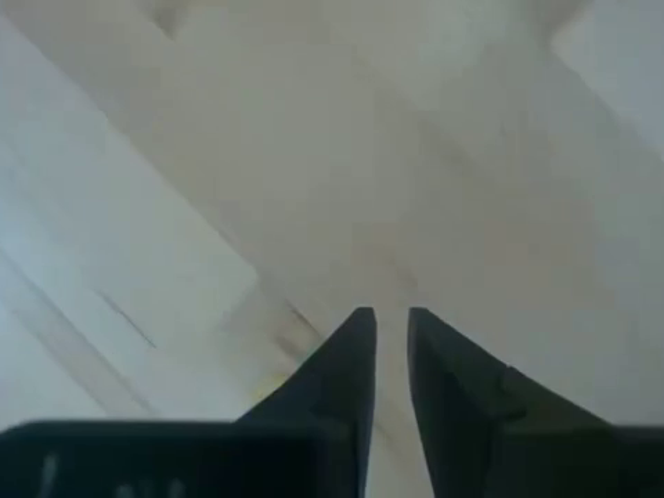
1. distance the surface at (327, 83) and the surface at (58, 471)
Roughly 16.6 centimeters.
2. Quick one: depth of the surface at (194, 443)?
Somewhere near 3.5 centimeters.
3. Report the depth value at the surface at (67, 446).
Somewhere near 3.5 centimeters.
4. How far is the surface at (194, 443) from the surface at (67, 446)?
It's about 1.0 centimeters.
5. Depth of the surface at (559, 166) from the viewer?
Looks like 16.2 centimeters.
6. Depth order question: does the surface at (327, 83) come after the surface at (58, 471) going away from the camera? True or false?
true
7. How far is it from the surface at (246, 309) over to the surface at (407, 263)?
Around 7.6 centimeters, point to point.
